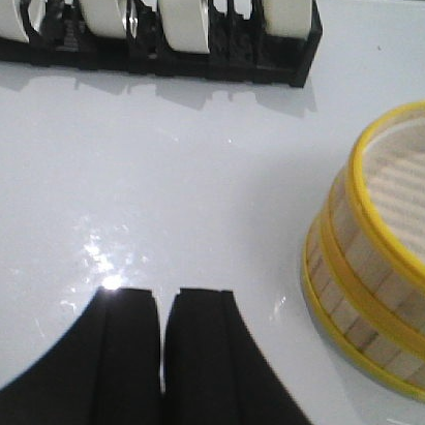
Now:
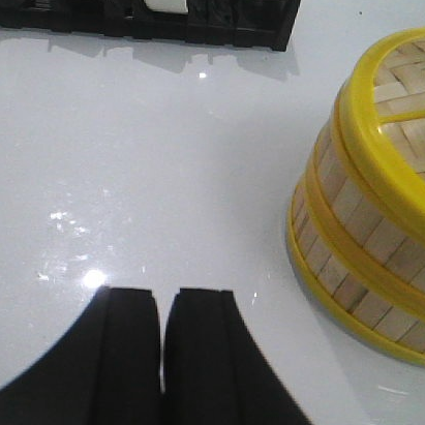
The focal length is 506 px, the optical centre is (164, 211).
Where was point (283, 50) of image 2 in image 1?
[302, 86]
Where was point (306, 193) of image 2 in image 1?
[321, 237]
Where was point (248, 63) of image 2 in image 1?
[267, 100]
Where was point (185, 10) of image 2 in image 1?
[207, 50]
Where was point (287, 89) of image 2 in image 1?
[304, 125]
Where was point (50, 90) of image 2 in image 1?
[78, 127]
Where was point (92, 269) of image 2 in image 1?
hidden
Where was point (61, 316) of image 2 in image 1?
hidden
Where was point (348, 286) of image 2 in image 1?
[360, 328]
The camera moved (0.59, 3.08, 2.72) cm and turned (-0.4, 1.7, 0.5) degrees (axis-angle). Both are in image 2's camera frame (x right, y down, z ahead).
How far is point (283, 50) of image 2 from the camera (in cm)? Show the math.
Same point in image 1: (302, 86)
Lens distortion: small
Without the rotation = (302, 86) rotated by (0.4, -1.7, -0.5) degrees = (285, 82)
Parallax in y = 82 - 50 = 32 px
Pixels from centre = 82 - 211 = -129 px
Depth = (focal length * move down - pixels from centre * move ahead) / parallax = (506 * 3.08 - (-129) * 2.72) / 32 = (1558.48 - (-350.88)) / 32 = 1909.36 / 32 = 59.7 cm
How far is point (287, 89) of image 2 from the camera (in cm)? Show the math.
Same point in image 1: (304, 125)
Lens distortion: small
Without the rotation = (304, 125) rotated by (0.4, -1.7, -0.5) degrees = (287, 121)
Parallax in y = 121 - 89 = 32 px
Pixels from centre = 121 - 211 = -90 px
Depth = (focal length * move down - pixels from centre * move ahead) / parallax = (506 * 3.08 - (-90) * 2.72) / 32 = (1558.48 - (-244.8)) / 32 = 1803.28 / 32 = 56.4 cm
